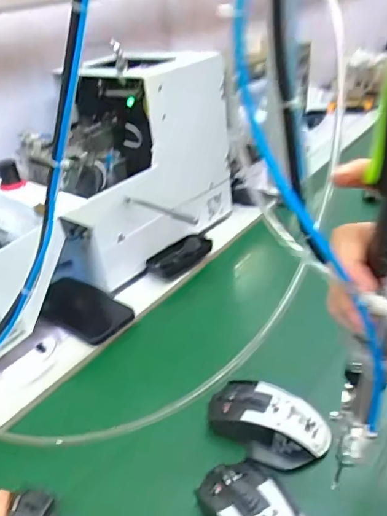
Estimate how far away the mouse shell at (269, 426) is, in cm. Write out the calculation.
Edges: (212, 395), (327, 453)
Physical span ≈ 12.4 cm
Span in the image = √((327 - 212)² + (453 - 395)²) = 129 px
Focal length ≈ 460 px
Distance from the camera = focal length × physical span / span in the image = 460 × 12.4 / 129 = 44.2 cm
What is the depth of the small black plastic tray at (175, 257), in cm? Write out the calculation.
Edges: (153, 274), (210, 239)
Physical span ≈ 10.2 cm
Span in the image = √((210 - 153)² + (274 - 239)²) = 67 px
Distance from the camera = focal length × physical span / span in the image = 460 × 10.2 / 67 = 70.0 cm
